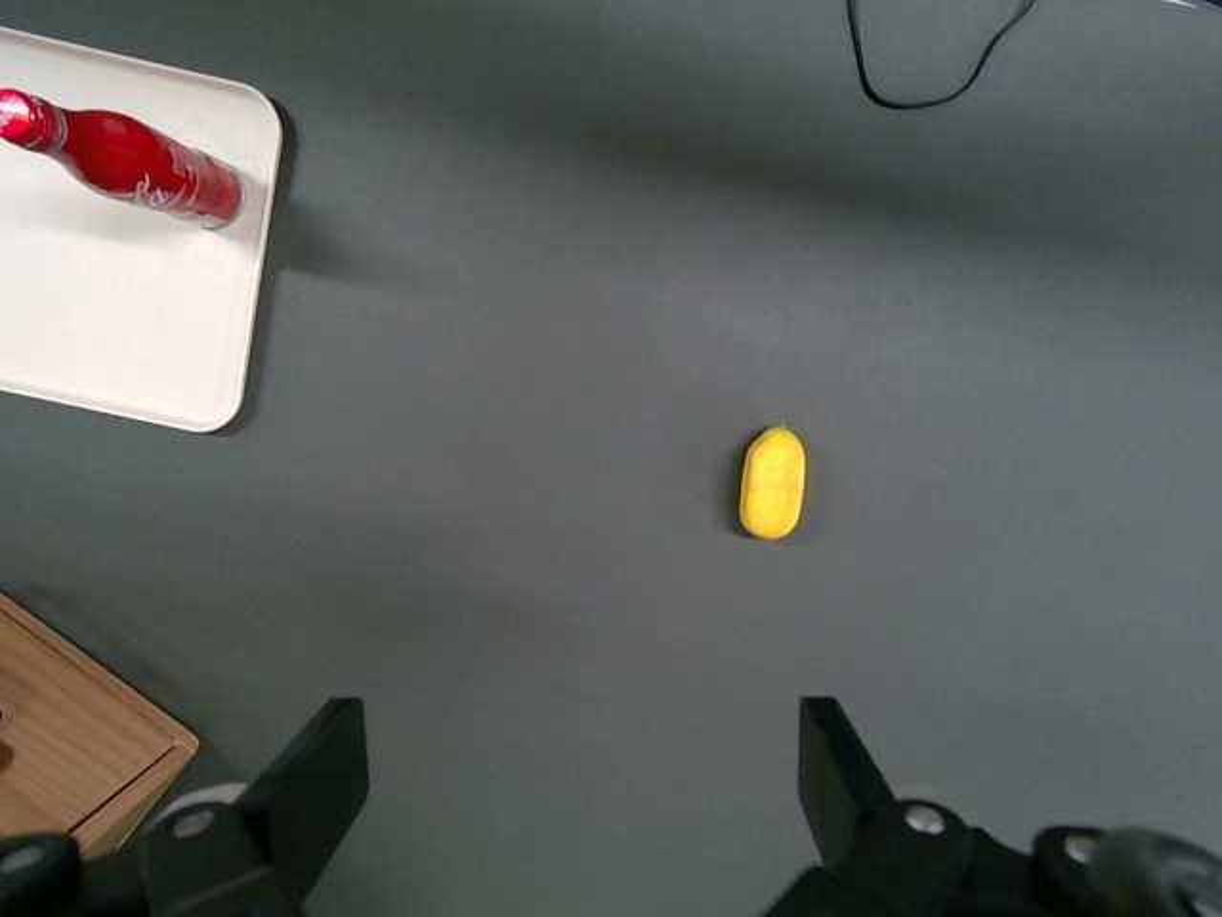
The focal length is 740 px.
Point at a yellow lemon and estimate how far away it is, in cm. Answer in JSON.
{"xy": [772, 484], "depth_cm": 55.6}
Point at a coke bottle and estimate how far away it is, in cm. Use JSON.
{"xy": [128, 159], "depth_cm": 44.6}
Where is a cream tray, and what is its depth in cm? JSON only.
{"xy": [96, 325], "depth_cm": 57.5}
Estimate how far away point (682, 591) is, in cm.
61.7
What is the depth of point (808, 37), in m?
0.559
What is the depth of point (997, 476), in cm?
61.0
